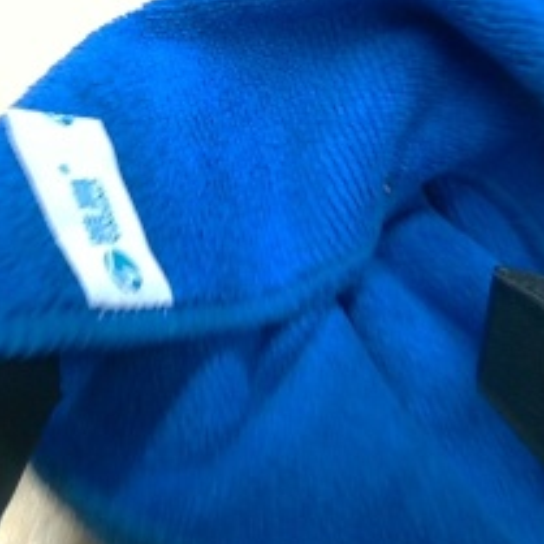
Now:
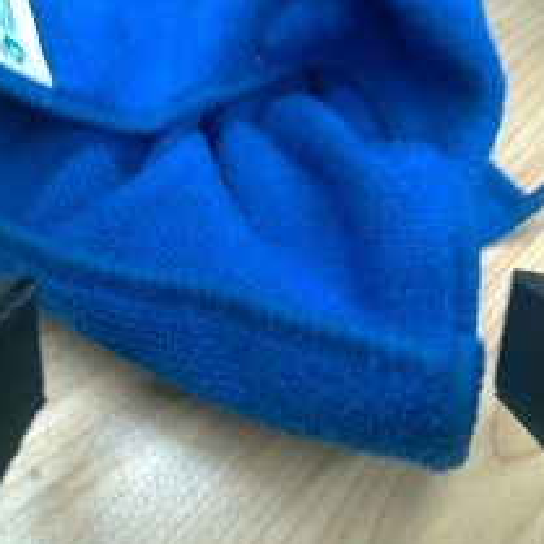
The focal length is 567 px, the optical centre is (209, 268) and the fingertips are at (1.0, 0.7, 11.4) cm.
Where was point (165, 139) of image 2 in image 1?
[299, 322]
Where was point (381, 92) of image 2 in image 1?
[537, 219]
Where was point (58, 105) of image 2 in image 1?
[183, 326]
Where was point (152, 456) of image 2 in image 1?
out of view
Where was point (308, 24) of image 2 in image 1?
[451, 147]
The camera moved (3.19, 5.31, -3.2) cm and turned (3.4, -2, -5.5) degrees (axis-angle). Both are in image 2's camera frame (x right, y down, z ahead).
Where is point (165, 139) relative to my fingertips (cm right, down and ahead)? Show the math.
Match in image 1: (299, 322)
Lens distortion: small
Without the rotation = (299, 322) rotated by (-3.4, 2, 5.5) degrees = (313, 366)
Disparity in y = 366 − 139 = 227 px
Pixels from centre = 366 − 268 = 98 px
Depth = (focal length × move down − pixels from centre × move ahead) ÷ disparity = (567 × 5.31 − 98 × (-3.2)) ÷ 227 = (3010.77 − (-313.6)) ÷ 227 = 3324.37 ÷ 227 = 14.6 cm
Right of the camera = (x − centre x) × depth ÷ focal length = (165 − 209) × 14.6 ÷ 567 = -1.1 cm
Down from the camera = (y − centre y) × depth ÷ focal length = (139 − 268) × 14.6 ÷ 567 = -3.3 cm
Offset = (right, down, depth) − fingertips = (-1.1, -3.3, 14.6) − (1.0, 0.7, 11.4) = (-2.1, -4.0, 3.2) cm
Would the fingertips close on that exact spot? no
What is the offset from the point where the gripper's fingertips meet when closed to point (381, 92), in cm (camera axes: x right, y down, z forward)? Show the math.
Match in image 1: (537, 219)
Lens distortion: small
Without the rotation = (537, 219) rotated by (-3.4, 2, 5.5) degrees = (565, 285)
Disparity in y = 285 − 92 = 193 px
Pixels from centre = 285 − 268 = 17 px
Depth = (focal length × move down − pixels from centre × move ahead) ÷ disparity = (567 × 5.31 − 17 × (-3.2)) ÷ 193 = (3010.77 − (-54.4)) ÷ 193 = 3065.17 ÷ 193 = 15.9 cm
Right of the camera = (x − centre x) × depth ÷ focal length = (381 − 209) × 15.9 ÷ 567 = 4.8 cm
Down from the camera = (y − centre y) × depth ÷ focal length = (92 − 268) × 15.9 ÷ 567 = -4.9 cm
Offset = (right, down, depth) − fingertips = (4.8, -4.9, 15.9) − (1.0, 0.7, 11.4) = (3.8, -5.6, 4.5) cm
Would the fingertips close on that exact spot? no
